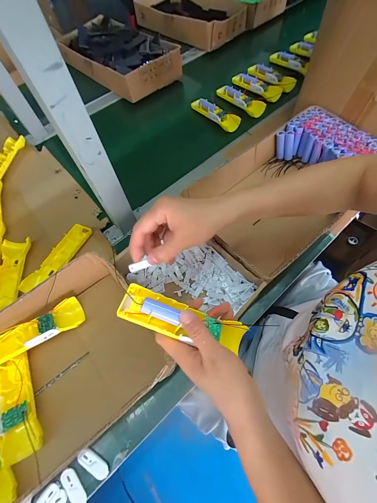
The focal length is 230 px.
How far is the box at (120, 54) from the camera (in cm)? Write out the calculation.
Opposite edges: (61, 36), (174, 81)
True span ≈ 38.8 cm
Apparent span = √((174 - 61)² + (81 - 36)²) = 122 px
Distance from the camera = focal length × true span / apparent span = 230 × 38.8 / 122 = 73.1 cm
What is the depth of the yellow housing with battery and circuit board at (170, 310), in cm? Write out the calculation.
Opposite edges: (121, 300), (240, 343)
True span ≈ 15.9 cm
Apparent span = √((240 - 121)² + (343 - 300)²) = 127 px
Distance from the camera = focal length × true span / apparent span = 230 × 15.9 / 127 = 28.8 cm
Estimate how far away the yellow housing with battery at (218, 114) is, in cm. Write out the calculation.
Opposite edges: (191, 102), (238, 127)
True span ≈ 14.8 cm
Apparent span = √((238 - 191)² + (127 - 102)²) = 53 px
Distance from the camera = focal length × true span / apparent span = 230 × 14.8 / 53 = 64.2 cm
